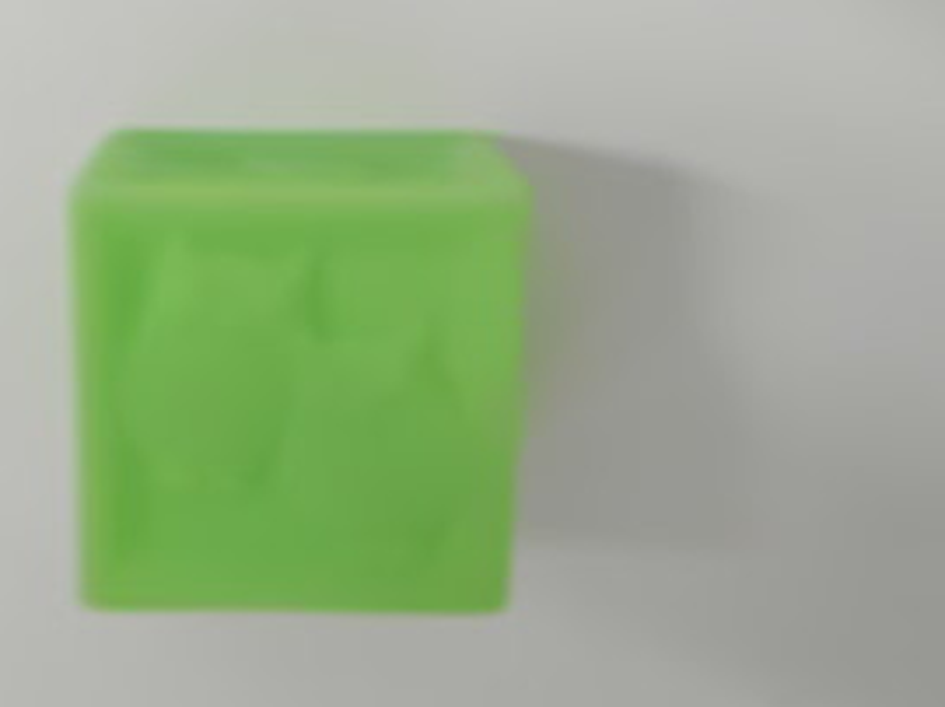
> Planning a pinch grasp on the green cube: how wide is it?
0.054 meters
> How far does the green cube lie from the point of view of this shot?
0.215 meters
